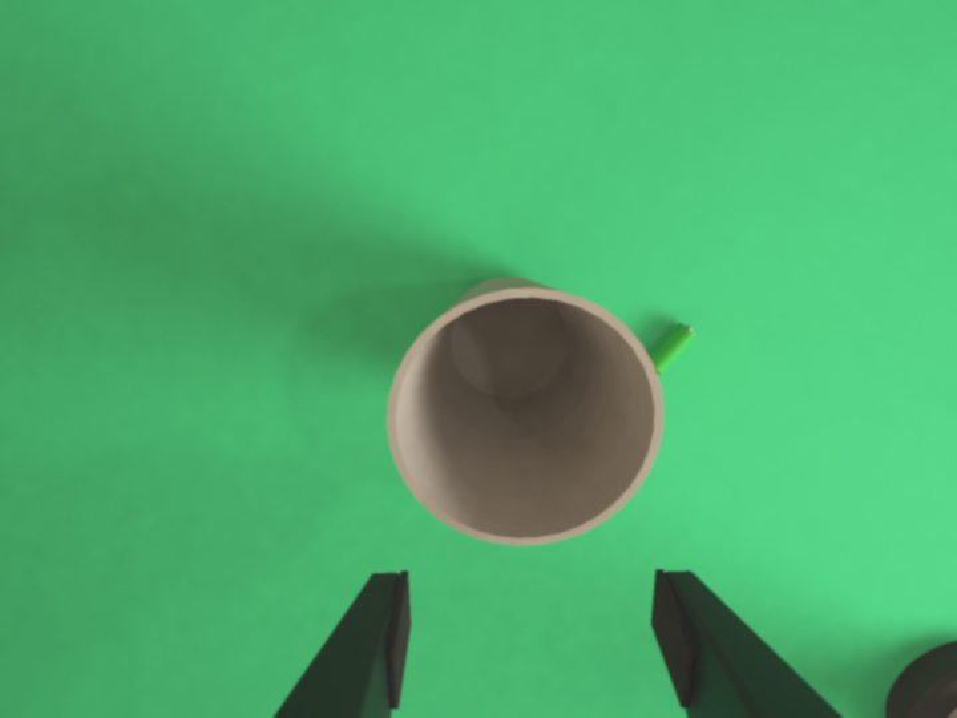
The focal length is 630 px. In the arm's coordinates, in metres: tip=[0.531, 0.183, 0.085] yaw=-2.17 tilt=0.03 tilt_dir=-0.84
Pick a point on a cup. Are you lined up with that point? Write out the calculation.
Cup: pixel (524, 414)
Spot straight below the gripper: (500, 362)
Offset right in the picture ≈ 0.010 m
Offset up in the picture ≈ -0.021 m
Picture right, in the arm's axes = (cos(yaw), sin(yaw)) = (cos(-2.17), sin(-2.17)) = (-0.564, -0.826)
Picture up, in the arm's axes = (-sin(yaw), cos(yaw)) = (0.826, -0.564)
Move = offset right × picture right + offset up × picture up = 0.010 × (-0.564, -0.826) + (-0.021) × (0.826, -0.564) = (-0.023, 0.004) m
New position = tip + move = (0.531, 0.183) + (-0.023, 0.004) = (0.508, 0.187) m
Distance to move = √((-0.023)² + 0.004²) = 0.023 m
Lined up (within 0.02 m)? 0.023 ≥ 0.02, so no
